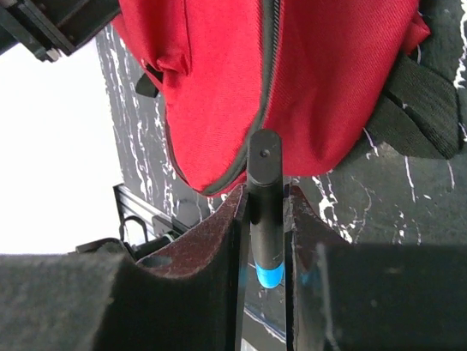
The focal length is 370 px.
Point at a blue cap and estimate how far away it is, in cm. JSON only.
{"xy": [269, 275], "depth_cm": 17.6}
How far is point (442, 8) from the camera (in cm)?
20.3
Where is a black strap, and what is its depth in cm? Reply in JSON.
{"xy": [413, 123], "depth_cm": 22.2}
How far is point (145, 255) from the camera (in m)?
0.534
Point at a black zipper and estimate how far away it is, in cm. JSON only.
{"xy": [236, 168], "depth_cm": 21.7}
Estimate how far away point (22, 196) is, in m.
0.699
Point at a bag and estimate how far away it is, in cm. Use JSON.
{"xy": [266, 25], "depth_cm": 15.2}
